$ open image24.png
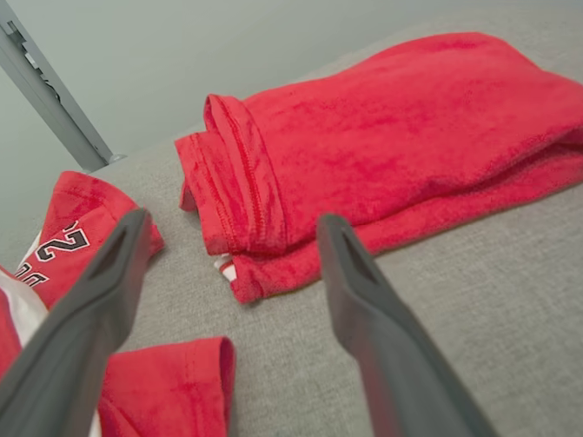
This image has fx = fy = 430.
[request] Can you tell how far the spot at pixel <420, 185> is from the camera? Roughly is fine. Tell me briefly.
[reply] Looks like 0.21 meters.
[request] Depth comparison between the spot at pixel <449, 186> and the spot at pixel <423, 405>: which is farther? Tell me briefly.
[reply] Probably the spot at pixel <449, 186>.
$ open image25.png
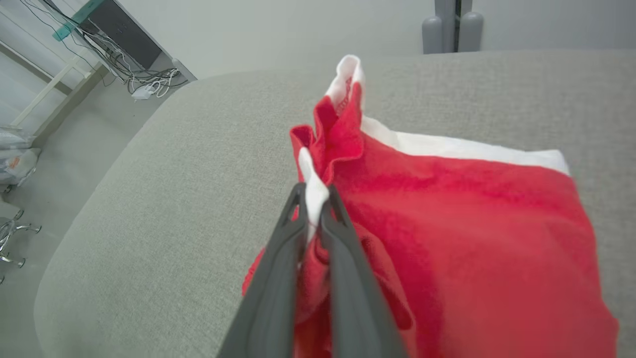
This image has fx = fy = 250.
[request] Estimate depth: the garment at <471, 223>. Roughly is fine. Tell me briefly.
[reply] The depth is 0.14 meters.
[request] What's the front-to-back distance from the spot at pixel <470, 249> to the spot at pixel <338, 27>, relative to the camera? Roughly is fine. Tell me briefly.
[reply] The spot at pixel <338, 27> is 0.45 meters farther back.
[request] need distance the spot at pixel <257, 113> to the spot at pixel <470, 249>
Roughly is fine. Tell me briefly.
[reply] Around 0.28 meters, point to point.
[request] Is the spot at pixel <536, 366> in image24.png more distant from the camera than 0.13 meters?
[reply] yes
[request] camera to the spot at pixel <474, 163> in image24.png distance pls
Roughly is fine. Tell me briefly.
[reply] The spot at pixel <474, 163> in image24.png sits about 0.21 meters away.
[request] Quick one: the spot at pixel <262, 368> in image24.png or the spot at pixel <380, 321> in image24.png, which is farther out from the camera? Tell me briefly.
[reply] The spot at pixel <262, 368> in image24.png lies farther out.
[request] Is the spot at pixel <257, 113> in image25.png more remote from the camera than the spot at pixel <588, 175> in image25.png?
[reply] yes
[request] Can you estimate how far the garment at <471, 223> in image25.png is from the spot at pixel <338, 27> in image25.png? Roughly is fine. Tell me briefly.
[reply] I'd say 0.59 meters.
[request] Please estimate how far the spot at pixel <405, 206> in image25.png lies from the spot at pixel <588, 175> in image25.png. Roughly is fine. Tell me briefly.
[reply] About 0.11 meters.
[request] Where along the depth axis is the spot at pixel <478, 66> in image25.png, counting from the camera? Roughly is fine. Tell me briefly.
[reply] 0.23 meters.
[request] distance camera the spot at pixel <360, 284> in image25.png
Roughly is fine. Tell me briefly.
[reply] 0.06 meters, roughly.
